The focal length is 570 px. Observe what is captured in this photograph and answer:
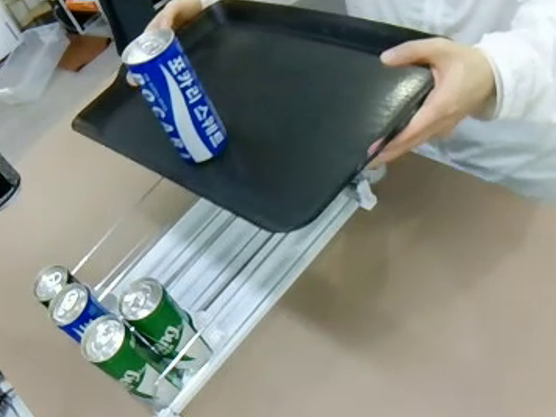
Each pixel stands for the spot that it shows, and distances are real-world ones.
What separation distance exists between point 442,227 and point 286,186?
0.780 ft

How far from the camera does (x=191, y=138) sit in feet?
1.834

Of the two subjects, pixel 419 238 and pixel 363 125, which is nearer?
pixel 363 125

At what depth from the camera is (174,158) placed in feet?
1.990

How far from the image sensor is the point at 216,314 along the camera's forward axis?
2.213 feet

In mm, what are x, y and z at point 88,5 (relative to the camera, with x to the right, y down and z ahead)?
(-1056, -1160, 2940)

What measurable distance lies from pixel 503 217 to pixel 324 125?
0.256m

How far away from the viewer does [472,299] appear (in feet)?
1.932

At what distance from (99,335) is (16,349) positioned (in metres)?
0.317

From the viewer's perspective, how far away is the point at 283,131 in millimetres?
570

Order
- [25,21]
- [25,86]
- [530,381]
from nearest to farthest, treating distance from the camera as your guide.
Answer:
1. [530,381]
2. [25,86]
3. [25,21]

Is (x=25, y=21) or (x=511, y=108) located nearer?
(x=511, y=108)

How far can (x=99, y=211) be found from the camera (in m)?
0.883

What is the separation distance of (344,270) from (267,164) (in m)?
0.187

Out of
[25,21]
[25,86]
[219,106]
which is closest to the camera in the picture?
[219,106]

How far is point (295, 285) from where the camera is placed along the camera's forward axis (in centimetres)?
67.3

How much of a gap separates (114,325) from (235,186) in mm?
181

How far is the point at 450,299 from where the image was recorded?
59.9 cm

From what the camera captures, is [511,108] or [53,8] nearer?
[511,108]

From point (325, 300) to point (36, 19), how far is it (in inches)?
143.47

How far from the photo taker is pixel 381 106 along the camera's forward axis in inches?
21.12

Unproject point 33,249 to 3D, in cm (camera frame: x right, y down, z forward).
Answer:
(-40.7, 6.1, 88.3)

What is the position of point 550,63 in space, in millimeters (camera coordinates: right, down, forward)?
(276, -154, 523)
